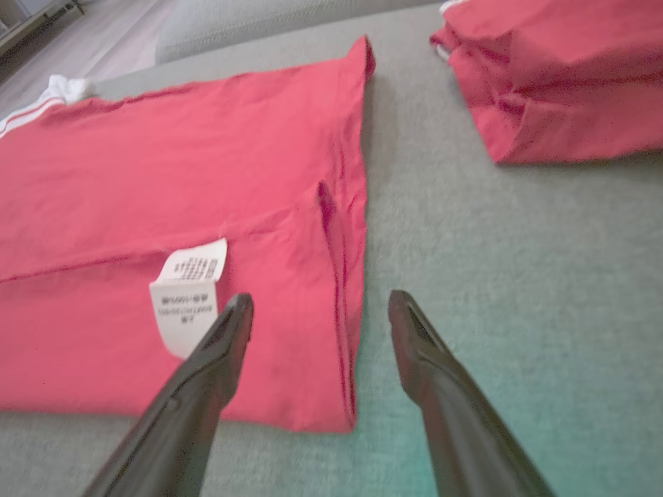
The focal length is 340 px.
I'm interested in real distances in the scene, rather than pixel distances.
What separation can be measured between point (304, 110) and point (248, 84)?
0.060m

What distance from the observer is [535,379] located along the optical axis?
113 millimetres

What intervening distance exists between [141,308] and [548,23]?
233 millimetres

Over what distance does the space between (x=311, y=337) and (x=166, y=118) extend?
20.3 cm

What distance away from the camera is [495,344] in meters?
0.122

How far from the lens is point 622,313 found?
0.395 ft

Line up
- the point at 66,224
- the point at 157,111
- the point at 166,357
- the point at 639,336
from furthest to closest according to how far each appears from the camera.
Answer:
the point at 157,111
the point at 66,224
the point at 166,357
the point at 639,336

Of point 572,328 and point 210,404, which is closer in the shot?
point 210,404

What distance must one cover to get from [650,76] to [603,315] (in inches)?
4.05

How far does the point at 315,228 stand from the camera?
0.146 m

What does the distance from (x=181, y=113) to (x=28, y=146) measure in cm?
14.3

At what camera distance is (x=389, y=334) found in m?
0.130

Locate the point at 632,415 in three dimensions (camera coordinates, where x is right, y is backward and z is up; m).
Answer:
(0.094, -0.103, -0.052)

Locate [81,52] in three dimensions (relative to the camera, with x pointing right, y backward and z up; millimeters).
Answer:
(-1359, -1824, 1071)

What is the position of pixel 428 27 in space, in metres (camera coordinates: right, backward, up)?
(0.074, -0.275, 0.169)

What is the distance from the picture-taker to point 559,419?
106mm

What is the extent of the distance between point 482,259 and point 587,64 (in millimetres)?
89

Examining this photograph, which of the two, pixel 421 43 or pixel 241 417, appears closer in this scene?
pixel 241 417

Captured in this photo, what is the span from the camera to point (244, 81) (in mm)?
246

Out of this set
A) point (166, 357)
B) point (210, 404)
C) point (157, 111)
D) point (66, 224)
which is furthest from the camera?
point (157, 111)

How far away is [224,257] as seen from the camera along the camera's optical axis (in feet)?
0.496

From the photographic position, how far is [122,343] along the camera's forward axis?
0.474ft

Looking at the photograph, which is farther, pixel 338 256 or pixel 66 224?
pixel 66 224
